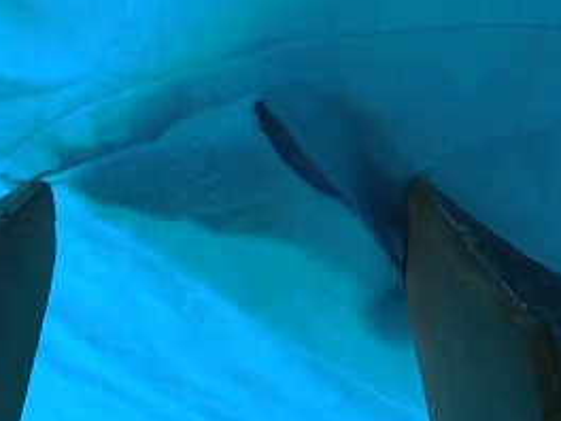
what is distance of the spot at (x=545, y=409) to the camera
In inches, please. 3.1
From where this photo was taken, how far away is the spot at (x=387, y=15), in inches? 5.0
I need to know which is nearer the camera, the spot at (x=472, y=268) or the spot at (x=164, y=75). spot at (x=472, y=268)
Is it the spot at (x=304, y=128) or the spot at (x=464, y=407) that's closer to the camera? spot at (x=464, y=407)
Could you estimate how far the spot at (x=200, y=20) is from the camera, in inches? 5.5
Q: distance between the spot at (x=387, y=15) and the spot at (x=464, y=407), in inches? 2.3
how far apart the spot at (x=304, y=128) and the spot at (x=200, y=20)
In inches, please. 1.0
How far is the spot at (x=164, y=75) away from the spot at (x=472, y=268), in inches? 2.8
